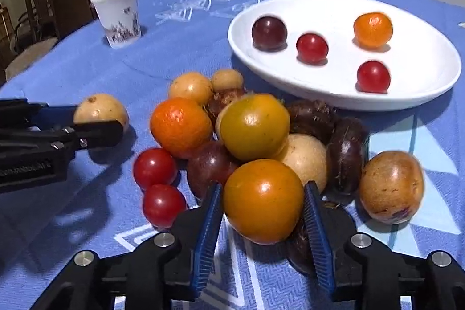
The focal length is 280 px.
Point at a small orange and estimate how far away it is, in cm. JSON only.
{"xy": [373, 30], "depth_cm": 27.6}
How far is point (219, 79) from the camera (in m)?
0.232
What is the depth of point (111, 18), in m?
0.320
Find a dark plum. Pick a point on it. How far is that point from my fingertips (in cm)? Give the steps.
Where the fingertips would meet: at (266, 195), depth ≈ 12.9 cm
Dark plum: at (269, 32), depth ≈ 27.4 cm
Forward = object depth - fingertip depth = 27.4 - 12.9 = 14.5 cm
Right of the fingertips ≈ 0.5 cm
Down from the fingertips ≈ -12.6 cm
Distance = √(forward² + right² + down²) = √(14.5² + 0.5² + (-12.6)²) = 19.2 cm
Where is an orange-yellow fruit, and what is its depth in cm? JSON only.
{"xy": [263, 200], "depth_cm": 11.0}
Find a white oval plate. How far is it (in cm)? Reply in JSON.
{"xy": [418, 83], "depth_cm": 24.4}
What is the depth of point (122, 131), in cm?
17.7
